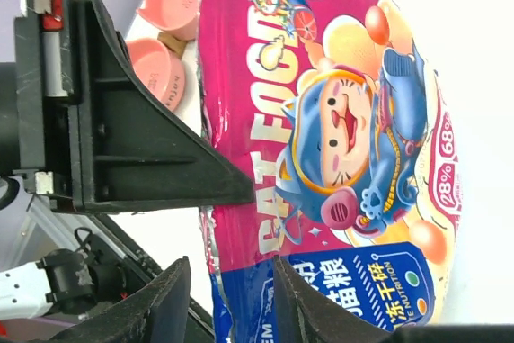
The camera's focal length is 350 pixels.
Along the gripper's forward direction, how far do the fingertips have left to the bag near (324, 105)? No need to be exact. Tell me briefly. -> 115 mm from the fingertips.
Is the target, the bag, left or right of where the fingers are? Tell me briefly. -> Right!
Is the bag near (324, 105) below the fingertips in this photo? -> No.
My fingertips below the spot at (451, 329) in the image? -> No.
